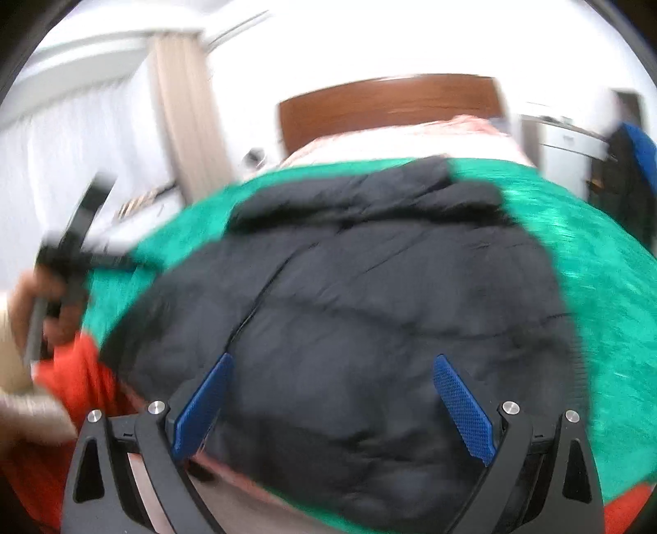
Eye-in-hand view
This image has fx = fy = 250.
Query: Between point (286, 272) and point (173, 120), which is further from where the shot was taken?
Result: Point (173, 120).
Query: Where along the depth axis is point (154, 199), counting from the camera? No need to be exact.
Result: About 1.9 m.
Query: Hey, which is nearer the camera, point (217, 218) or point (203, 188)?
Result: Point (217, 218).
